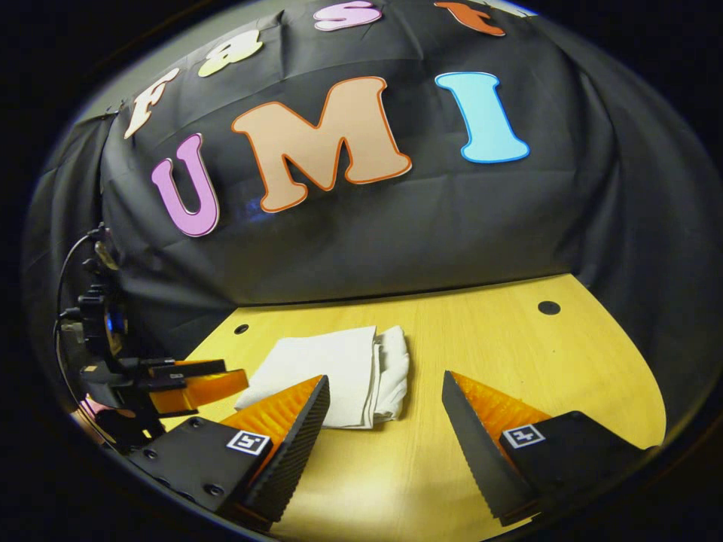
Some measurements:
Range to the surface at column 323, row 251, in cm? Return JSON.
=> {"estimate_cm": 59.1}
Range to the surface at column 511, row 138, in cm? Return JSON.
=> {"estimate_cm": 37.7}
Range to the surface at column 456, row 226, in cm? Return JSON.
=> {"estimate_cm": 50.2}
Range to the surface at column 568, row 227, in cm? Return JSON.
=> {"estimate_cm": 43.5}
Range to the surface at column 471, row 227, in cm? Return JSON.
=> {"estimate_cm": 49.5}
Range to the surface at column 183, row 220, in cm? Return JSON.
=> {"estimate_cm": 56.1}
